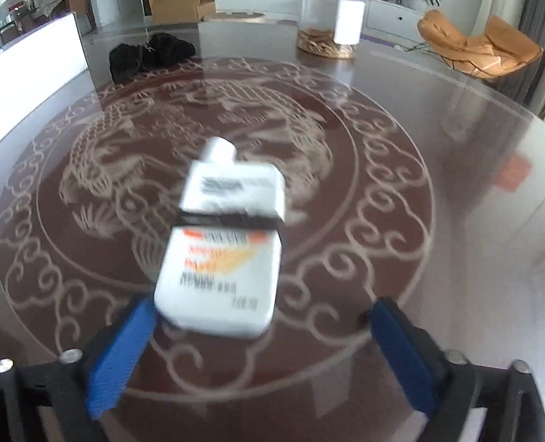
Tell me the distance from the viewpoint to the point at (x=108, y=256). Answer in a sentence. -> The depth of the point at (x=108, y=256) is 0.124 m.
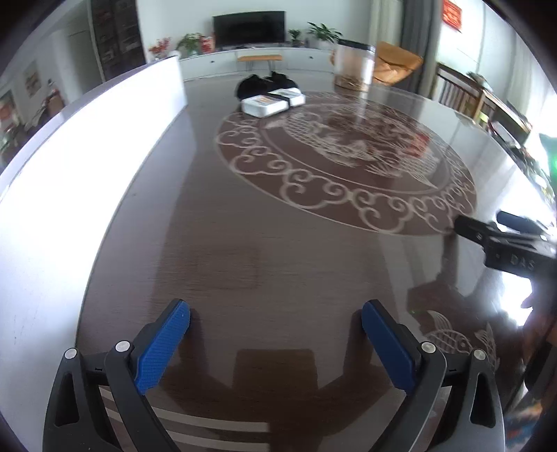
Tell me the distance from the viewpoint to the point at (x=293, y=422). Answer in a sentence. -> The depth of the point at (x=293, y=422) is 0.081 m.
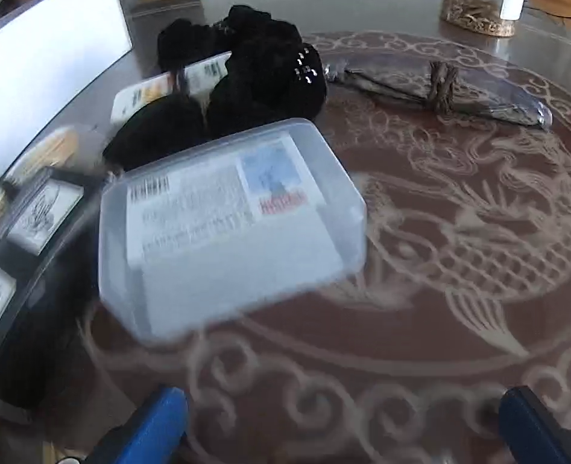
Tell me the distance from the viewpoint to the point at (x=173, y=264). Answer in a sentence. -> The depth of the point at (x=173, y=264) is 0.101 m.
